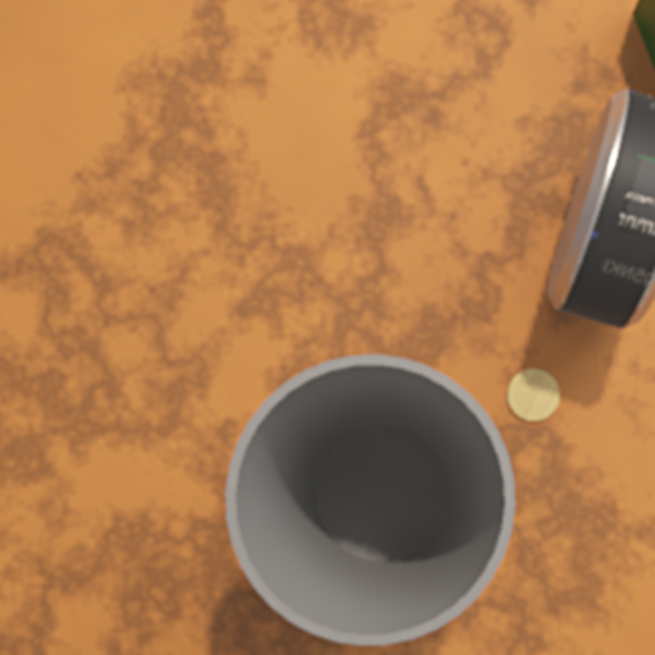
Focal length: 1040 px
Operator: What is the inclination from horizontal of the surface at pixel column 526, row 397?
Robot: Approx. 0°
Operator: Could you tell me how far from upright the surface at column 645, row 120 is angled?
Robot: Approx. 58°
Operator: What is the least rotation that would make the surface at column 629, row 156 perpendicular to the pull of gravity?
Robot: Approx. 8°
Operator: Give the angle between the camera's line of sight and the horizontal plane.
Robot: Approx. 80°
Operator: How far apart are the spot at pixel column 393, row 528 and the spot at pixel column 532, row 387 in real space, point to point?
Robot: Approx. 82 mm
